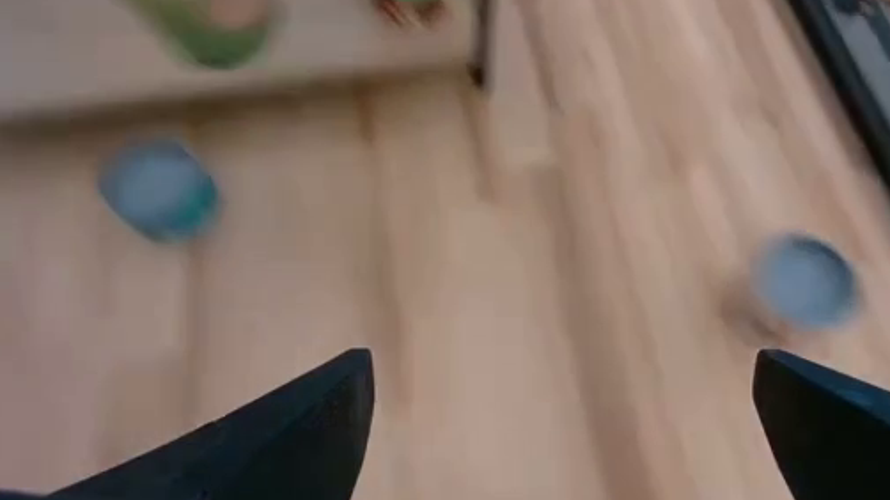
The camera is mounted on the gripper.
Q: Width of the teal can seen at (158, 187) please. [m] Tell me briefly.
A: Roughly 0.074 m.
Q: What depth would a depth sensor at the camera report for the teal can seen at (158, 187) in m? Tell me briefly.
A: The teal can seen at (158, 187) sits about 0.385 m away.
